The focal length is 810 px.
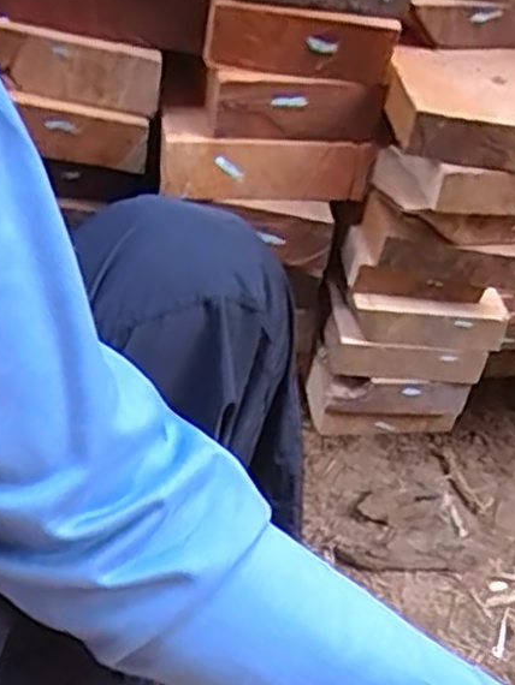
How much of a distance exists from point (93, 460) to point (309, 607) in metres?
0.120

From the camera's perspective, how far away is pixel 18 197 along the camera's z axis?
0.293 m

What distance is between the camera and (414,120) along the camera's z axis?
1.702 ft

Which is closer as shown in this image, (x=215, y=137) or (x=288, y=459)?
(x=288, y=459)

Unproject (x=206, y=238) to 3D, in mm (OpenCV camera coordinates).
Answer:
(-25, -50, 402)

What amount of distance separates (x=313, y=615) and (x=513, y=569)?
1.957 ft

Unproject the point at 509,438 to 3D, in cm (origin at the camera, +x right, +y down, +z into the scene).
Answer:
(31.6, 12.0, 100.2)

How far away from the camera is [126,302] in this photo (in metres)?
0.383

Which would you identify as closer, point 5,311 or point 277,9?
point 5,311

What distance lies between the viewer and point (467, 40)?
23.46 inches

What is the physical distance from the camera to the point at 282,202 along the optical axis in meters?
0.584

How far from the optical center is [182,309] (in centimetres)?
38.3

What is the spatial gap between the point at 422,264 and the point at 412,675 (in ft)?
1.022

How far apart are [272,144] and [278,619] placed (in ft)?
1.115

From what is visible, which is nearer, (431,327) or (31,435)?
(31,435)

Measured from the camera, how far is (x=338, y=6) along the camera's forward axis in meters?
0.530

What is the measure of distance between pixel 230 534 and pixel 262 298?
0.118m

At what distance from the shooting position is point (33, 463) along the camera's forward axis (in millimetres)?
298

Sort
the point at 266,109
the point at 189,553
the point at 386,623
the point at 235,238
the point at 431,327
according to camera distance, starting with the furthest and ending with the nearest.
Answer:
the point at 431,327 > the point at 266,109 > the point at 235,238 > the point at 386,623 > the point at 189,553

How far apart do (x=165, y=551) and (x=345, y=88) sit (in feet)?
1.166

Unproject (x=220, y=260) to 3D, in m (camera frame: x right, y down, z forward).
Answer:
(-0.018, -0.039, 0.393)

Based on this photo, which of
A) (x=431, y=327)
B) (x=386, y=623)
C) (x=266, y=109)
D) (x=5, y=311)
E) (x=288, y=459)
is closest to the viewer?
(x=5, y=311)

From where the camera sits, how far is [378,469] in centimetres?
91.8
